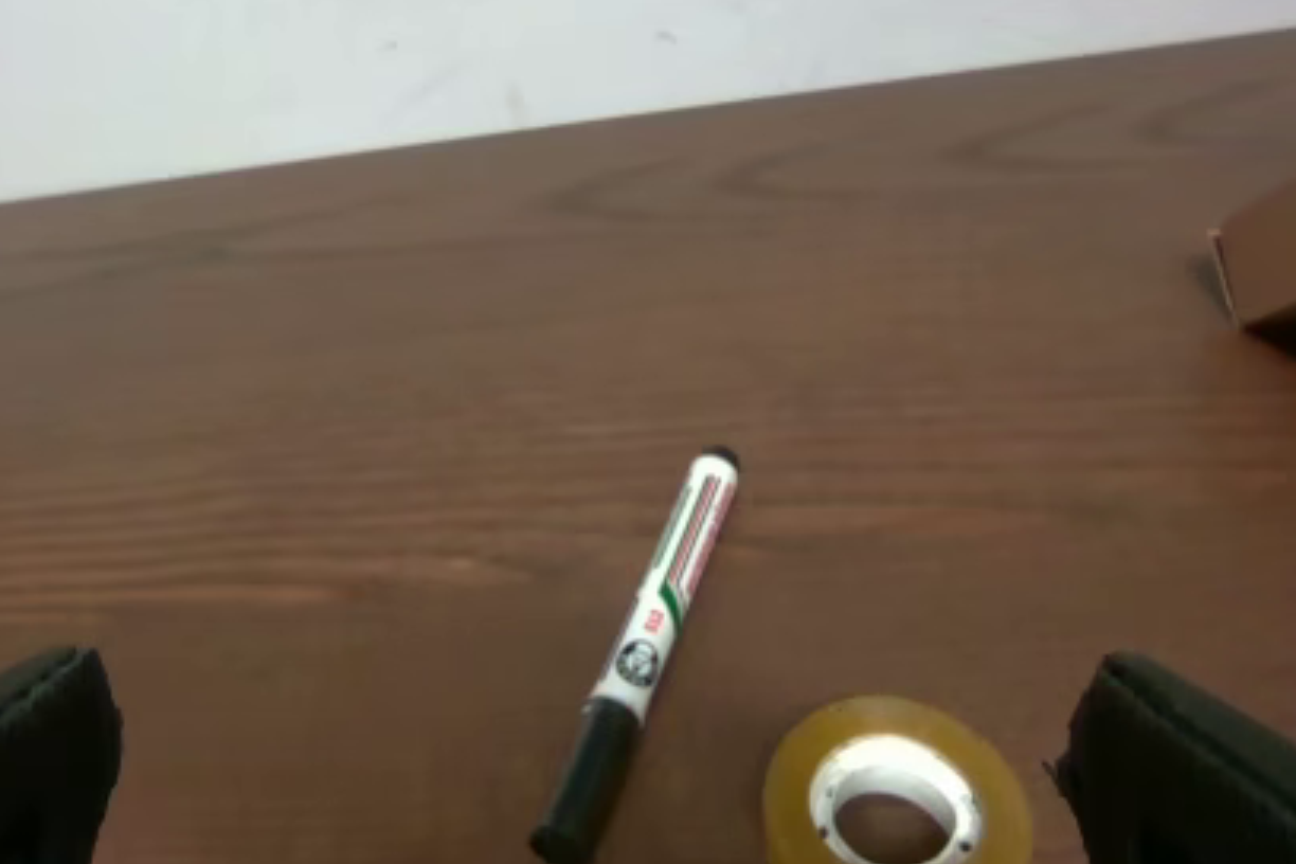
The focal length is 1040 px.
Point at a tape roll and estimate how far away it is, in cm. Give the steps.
Pixel: (875, 744)
Opposite edges: (763, 805), (1027, 805)
Span in pixels = 1027 - 763 = 264 px
Physical span: about 5.5 cm
Distance = focal length * physical span / span in pixels = 1040 * 5.5 / 264 = 21.7 cm
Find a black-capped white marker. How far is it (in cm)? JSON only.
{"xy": [621, 697], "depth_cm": 26.0}
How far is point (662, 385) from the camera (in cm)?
38.9
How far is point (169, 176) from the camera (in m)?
0.625
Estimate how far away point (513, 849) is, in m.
0.246
